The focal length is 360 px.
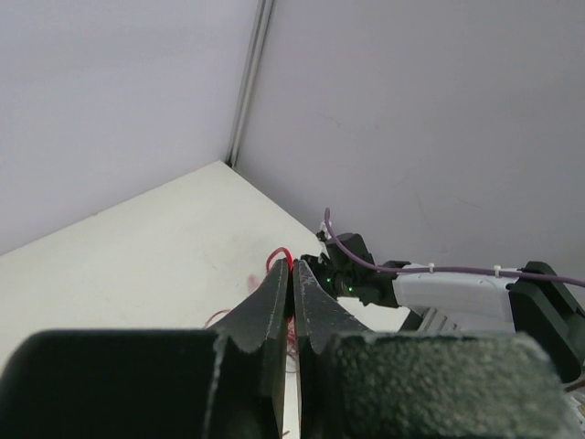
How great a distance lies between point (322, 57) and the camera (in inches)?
32.40

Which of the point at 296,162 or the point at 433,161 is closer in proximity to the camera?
the point at 433,161

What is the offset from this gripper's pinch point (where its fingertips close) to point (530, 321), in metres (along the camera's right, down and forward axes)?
(0.286, 0.099, 0.278)

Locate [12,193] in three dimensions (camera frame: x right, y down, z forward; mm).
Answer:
(-511, -57, 641)

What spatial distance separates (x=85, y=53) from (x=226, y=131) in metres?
0.477

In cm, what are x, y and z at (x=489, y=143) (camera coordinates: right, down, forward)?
(38.1, -16.0, 69.5)

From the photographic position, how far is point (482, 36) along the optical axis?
628 mm

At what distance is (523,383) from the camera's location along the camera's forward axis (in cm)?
3.1

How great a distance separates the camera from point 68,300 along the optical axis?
0.678m

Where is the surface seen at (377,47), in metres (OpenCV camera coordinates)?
(0.173, -0.370, 0.741)

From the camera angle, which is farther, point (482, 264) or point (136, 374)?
point (482, 264)

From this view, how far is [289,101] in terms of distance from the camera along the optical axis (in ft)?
3.051

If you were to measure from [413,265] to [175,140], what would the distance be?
64.7 cm

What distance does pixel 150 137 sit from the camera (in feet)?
2.697

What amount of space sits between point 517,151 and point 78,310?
2.902ft

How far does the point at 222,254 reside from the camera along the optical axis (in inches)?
33.92

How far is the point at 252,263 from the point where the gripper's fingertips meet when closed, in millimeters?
729

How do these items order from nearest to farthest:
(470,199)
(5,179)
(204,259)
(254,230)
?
(5,179), (470,199), (204,259), (254,230)

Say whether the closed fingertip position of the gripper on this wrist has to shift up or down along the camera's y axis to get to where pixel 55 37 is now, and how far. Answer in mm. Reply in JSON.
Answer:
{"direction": "up", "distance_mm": 302}

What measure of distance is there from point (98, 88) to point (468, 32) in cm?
67.6

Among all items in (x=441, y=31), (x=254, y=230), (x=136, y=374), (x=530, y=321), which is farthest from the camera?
(x=254, y=230)

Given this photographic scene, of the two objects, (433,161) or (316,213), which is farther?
(316,213)

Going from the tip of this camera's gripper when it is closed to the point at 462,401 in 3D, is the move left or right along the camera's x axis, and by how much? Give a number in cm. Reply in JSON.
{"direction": "right", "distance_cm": 1.6}

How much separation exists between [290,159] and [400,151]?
0.322m

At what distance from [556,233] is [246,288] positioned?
0.647 metres

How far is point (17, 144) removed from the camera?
1.953 feet

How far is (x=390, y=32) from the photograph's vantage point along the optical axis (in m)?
0.714
